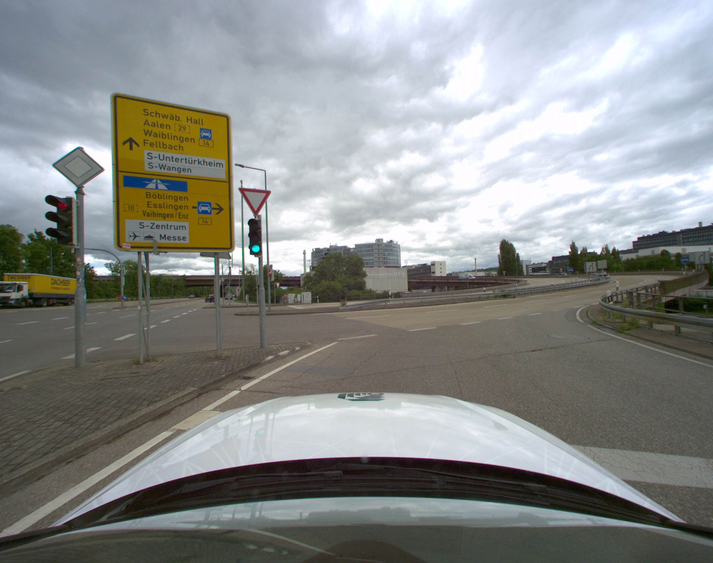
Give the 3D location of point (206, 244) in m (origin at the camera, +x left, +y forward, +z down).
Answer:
(3.40, 6.42, -0.83)

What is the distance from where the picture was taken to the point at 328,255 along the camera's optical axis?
8006 cm

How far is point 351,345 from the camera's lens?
804cm

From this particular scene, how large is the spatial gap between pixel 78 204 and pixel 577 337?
13.2 m

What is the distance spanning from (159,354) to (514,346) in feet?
30.5

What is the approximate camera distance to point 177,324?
47.3 ft

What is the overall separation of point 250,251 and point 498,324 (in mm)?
10277

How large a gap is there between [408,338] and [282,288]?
1800 inches

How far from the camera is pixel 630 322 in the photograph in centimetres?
1041

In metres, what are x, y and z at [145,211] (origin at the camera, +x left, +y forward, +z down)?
(4.52, 6.06, -1.47)

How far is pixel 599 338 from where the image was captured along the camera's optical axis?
8.36 metres

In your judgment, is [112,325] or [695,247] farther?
[695,247]

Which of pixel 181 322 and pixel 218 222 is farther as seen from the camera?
pixel 181 322

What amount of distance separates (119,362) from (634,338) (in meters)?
13.3

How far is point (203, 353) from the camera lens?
665 centimetres

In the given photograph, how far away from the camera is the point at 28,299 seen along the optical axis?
3321cm

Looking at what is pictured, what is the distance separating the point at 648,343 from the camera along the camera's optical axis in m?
7.45

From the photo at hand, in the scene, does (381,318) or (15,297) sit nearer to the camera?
(381,318)

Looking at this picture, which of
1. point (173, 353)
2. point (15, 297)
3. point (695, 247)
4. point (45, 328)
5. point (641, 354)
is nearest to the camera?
point (641, 354)

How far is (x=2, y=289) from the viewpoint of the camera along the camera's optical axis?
31320 mm

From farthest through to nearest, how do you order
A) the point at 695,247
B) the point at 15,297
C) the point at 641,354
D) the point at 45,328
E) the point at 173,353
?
the point at 695,247, the point at 15,297, the point at 45,328, the point at 173,353, the point at 641,354

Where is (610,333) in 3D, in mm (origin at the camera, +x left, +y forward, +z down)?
(-8203, 9068, 1672)

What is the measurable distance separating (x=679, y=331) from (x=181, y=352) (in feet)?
46.4
